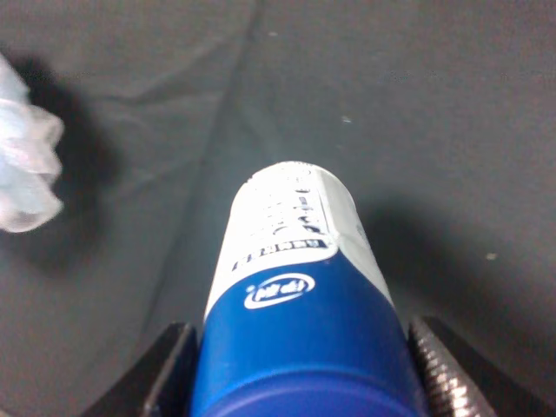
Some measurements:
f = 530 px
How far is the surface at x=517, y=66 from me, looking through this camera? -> ~27.5 cm
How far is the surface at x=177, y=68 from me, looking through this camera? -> ~30.2 cm
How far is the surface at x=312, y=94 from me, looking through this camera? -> ~29.4 cm
